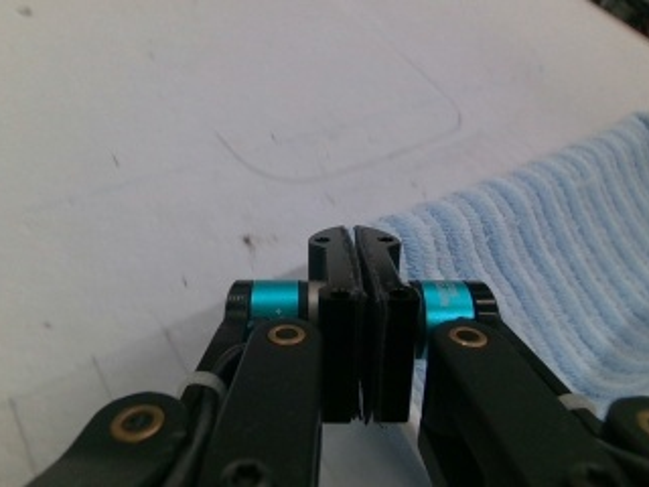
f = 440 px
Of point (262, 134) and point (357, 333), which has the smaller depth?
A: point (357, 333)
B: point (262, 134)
A
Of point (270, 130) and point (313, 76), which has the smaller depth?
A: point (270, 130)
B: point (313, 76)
A
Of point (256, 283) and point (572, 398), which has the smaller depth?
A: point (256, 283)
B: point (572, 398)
B
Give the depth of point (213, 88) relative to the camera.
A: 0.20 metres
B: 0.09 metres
A
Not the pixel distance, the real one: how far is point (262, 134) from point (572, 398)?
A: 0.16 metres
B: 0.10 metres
A
